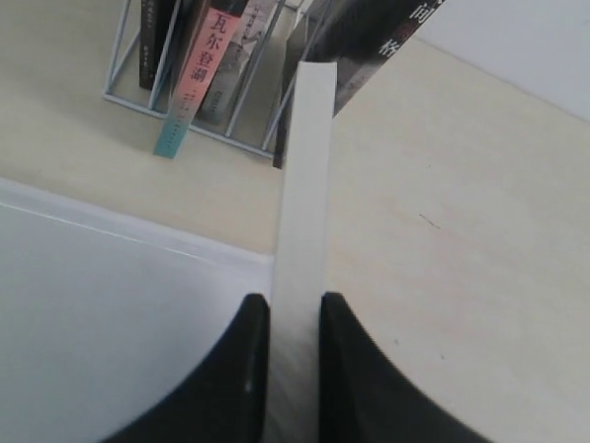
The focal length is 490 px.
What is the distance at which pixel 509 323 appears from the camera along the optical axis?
1.358 feet

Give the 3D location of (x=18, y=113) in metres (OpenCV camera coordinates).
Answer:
(-0.194, -0.076, 0.341)

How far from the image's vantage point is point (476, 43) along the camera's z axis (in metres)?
0.53

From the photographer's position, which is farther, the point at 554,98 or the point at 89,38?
the point at 554,98

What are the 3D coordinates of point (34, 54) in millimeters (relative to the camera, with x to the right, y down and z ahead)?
(-197, -126, 366)

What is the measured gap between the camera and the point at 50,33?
14.92 inches

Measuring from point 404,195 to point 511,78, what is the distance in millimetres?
245

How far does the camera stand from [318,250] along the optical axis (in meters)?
0.12

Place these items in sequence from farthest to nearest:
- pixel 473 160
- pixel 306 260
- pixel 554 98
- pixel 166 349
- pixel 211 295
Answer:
1. pixel 554 98
2. pixel 473 160
3. pixel 211 295
4. pixel 166 349
5. pixel 306 260

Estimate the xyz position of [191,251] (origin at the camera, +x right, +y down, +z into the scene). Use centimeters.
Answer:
(-7.1, 2.1, 33.6)

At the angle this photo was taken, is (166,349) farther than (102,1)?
No

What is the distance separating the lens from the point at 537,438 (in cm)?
37.6

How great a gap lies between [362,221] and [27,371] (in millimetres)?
256

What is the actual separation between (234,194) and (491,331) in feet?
0.77

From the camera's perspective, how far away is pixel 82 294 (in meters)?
0.30

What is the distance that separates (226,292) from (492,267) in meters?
0.24

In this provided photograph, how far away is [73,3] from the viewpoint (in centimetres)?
40.0

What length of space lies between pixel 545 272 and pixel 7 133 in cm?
45.6

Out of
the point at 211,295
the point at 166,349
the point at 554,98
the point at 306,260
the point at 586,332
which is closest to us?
the point at 306,260

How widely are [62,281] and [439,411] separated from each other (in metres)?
0.28

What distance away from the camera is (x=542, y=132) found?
55.0 cm

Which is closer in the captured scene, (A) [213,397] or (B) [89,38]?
(A) [213,397]

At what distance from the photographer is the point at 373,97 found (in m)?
0.48
